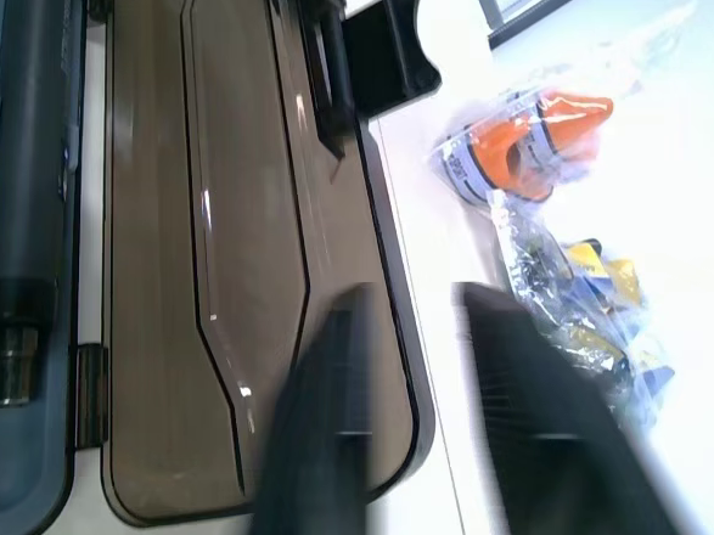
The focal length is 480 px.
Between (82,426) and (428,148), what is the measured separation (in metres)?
0.37

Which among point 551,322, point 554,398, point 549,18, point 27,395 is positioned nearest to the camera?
point 554,398

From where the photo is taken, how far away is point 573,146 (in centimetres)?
40.5

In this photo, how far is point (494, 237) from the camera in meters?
0.41

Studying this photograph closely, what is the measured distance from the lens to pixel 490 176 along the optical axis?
0.40m

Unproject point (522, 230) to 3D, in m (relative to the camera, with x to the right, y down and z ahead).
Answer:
(0.132, -0.029, 0.384)

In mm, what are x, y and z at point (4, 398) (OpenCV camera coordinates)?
(-88, 33, 117)

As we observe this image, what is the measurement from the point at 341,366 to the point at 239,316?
0.06 m

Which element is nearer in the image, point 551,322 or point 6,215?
point 6,215

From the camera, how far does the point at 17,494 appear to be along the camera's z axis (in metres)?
0.11

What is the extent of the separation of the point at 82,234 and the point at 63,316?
0.03 metres

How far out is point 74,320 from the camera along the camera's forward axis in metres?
0.13

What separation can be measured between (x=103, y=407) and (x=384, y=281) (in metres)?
0.08

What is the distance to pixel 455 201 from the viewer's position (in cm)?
43.2

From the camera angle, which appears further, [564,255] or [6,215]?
[564,255]

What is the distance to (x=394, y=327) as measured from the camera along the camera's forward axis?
0.10 metres

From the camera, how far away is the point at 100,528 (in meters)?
0.12

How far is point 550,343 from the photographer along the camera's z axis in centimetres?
7.7

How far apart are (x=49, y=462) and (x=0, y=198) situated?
7.1cm

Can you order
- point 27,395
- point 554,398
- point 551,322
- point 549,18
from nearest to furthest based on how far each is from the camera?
point 554,398
point 27,395
point 551,322
point 549,18

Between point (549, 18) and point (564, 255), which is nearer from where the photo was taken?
point (564, 255)

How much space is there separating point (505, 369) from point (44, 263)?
0.404ft

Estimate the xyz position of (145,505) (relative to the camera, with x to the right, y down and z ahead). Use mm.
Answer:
(-53, 60, 119)
